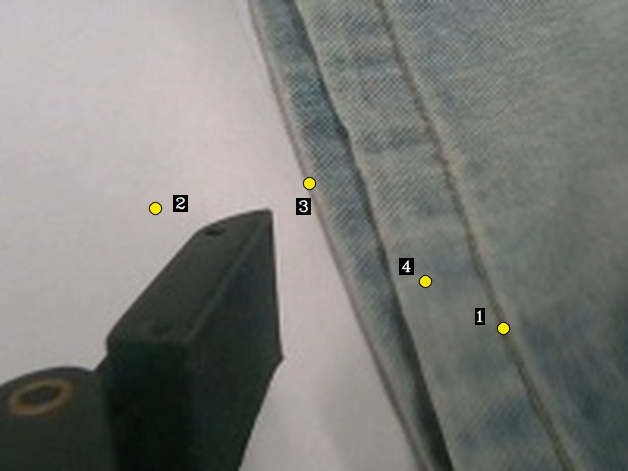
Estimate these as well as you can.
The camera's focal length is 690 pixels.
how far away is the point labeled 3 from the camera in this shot 14 cm.
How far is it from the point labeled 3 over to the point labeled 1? 5 cm.
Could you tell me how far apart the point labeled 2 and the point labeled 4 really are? 5 cm.
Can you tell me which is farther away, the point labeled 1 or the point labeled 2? The point labeled 2.
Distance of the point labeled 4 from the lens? 12 cm.
